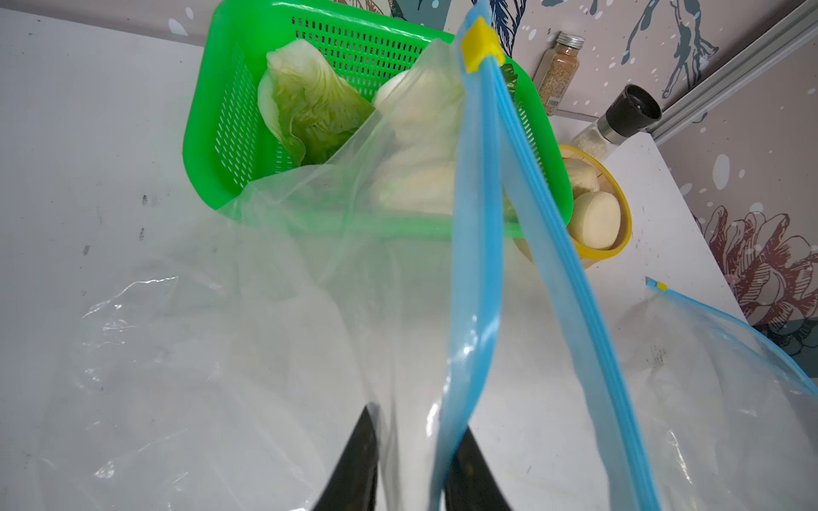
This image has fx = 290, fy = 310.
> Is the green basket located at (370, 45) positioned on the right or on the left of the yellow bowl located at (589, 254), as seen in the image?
Left.
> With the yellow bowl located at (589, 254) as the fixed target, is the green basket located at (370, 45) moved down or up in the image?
Down.
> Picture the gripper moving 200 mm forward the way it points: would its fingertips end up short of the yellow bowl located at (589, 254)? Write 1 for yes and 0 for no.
1
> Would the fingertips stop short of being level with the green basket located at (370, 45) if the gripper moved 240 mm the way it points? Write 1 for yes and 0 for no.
1
